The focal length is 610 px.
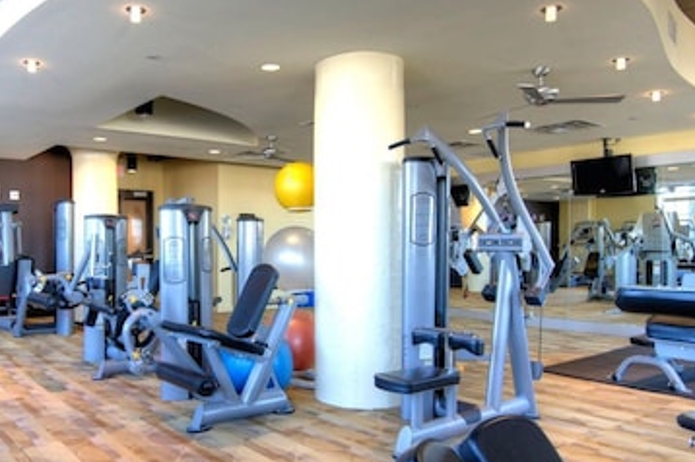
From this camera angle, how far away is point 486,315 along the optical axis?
10.3 meters

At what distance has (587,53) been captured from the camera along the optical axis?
5041mm

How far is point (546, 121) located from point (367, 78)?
3.54 meters

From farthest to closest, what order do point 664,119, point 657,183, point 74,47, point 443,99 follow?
1. point 657,183
2. point 664,119
3. point 443,99
4. point 74,47

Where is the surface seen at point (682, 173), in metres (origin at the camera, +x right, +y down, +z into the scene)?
(4.52, -0.77, 9.37)

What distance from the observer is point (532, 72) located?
18.1 ft

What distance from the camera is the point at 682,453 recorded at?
3.75 meters

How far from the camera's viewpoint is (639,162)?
30.4 feet

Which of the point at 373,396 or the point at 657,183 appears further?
the point at 657,183

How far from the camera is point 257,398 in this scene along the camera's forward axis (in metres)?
4.13

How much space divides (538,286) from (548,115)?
359cm

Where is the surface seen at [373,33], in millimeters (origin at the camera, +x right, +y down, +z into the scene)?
(150, -1336, 4300)

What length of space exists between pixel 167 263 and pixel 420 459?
13.1ft

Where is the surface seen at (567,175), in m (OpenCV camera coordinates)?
(3.19, -0.80, 9.81)

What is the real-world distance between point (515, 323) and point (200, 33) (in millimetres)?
2787

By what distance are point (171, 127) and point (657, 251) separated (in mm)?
7205

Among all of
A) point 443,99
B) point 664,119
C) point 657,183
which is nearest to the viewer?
point 443,99

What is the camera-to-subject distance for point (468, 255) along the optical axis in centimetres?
468

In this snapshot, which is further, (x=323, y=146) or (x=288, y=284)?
(x=288, y=284)

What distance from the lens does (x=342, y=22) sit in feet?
13.3

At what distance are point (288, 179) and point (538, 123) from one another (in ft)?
9.90

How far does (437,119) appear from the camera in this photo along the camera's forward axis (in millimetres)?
7362

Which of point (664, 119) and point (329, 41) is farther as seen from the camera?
point (664, 119)
